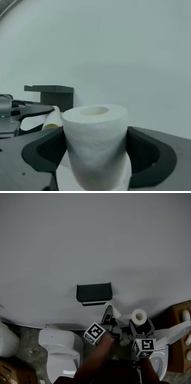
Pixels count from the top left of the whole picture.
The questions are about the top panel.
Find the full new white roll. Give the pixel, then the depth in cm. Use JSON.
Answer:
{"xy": [96, 144], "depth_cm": 6.8}

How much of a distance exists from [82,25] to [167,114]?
50.7cm

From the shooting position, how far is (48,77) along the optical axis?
33.4 cm

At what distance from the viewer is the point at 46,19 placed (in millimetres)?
345

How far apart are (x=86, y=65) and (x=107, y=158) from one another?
0.943 ft

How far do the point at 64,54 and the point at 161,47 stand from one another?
1.301ft

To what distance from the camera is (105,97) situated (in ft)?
0.945

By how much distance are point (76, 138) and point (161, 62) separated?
0.350 metres

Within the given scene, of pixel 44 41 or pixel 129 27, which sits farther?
pixel 44 41

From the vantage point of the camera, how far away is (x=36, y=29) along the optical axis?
1.183ft

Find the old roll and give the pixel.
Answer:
[50, 119]

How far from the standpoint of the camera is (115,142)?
0.072m

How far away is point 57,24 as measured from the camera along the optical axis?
32.2 centimetres

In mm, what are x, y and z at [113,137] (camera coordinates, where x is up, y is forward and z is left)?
(-38, 70, -15)

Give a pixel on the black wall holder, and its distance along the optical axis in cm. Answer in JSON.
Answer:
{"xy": [50, 90], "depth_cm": 22.3}

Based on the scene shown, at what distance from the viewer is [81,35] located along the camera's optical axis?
0.295 meters

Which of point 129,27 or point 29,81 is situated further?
point 29,81

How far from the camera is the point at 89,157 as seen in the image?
0.070 meters

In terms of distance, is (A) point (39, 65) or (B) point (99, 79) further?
(A) point (39, 65)

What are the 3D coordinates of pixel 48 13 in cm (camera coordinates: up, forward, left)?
(53.9, 34.8, 32.2)
